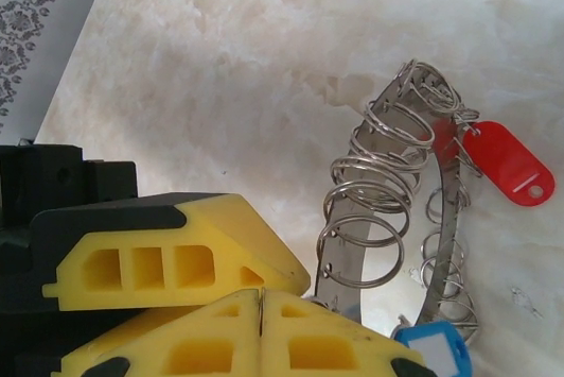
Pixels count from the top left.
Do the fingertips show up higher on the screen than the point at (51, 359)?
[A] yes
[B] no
[A] yes
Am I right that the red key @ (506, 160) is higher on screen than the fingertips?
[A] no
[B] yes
[B] yes
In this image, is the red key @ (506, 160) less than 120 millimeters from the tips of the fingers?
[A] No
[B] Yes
[A] No
